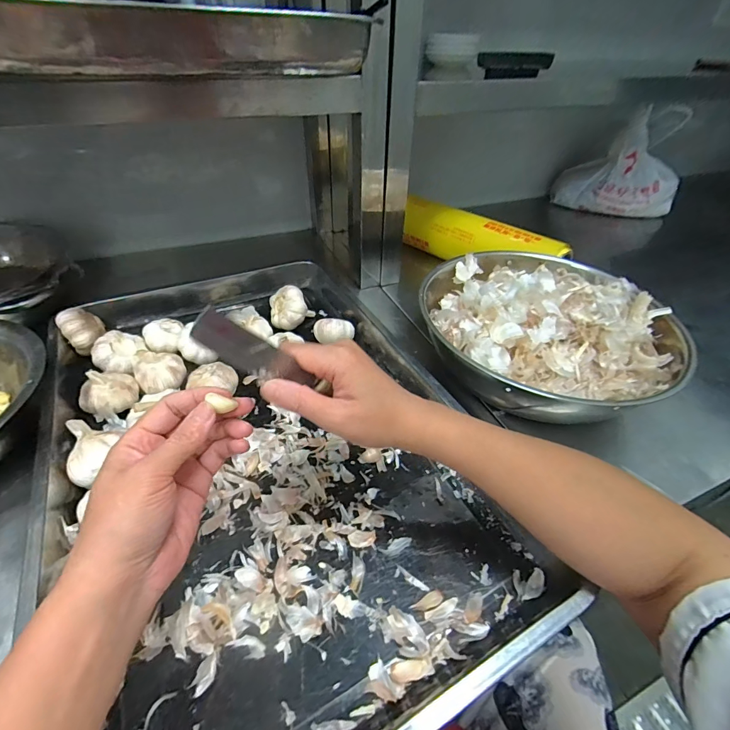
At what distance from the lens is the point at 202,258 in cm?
87.9

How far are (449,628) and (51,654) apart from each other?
0.254m

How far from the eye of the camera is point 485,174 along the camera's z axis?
3.821ft

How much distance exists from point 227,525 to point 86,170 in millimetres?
1154

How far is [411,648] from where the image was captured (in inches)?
10.89

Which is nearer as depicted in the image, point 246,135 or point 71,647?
point 71,647

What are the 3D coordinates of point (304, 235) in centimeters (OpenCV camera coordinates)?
(-14.8, -32.1, 92.1)

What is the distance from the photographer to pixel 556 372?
0.415 m

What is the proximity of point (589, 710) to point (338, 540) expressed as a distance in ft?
1.476

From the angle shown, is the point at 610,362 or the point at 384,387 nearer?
the point at 384,387

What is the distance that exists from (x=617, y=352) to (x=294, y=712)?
453mm

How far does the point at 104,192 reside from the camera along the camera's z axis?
107.0 centimetres

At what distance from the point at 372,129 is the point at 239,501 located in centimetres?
51.0

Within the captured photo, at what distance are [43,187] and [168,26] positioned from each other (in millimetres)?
944

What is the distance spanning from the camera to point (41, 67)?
35.3 centimetres

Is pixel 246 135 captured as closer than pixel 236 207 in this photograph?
Yes

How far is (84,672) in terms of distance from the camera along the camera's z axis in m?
0.188

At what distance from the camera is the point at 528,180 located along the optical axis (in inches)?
43.28

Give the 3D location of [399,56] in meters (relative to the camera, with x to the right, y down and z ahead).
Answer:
(0.045, -0.402, 0.486)

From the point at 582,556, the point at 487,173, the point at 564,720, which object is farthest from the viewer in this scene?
the point at 487,173

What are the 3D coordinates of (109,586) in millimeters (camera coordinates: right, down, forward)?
(-136, 118, 198)

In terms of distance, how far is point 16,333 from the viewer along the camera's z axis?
43.3cm

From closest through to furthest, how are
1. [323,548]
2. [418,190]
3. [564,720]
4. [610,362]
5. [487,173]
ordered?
[323,548], [610,362], [564,720], [487,173], [418,190]
